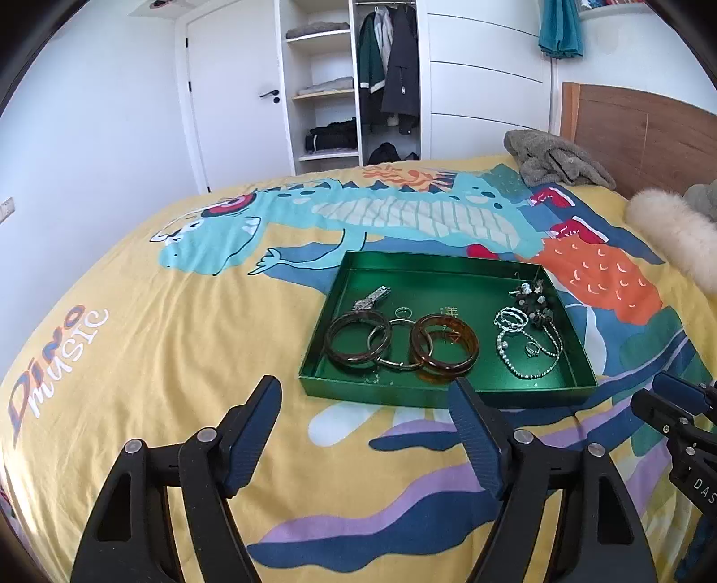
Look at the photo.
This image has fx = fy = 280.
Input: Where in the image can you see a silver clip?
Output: x=372, y=298
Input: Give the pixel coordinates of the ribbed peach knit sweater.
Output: Can't see any ribbed peach knit sweater
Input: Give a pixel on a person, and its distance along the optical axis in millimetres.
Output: Can't see any person
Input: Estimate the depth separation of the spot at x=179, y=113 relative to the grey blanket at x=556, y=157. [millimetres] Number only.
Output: 950
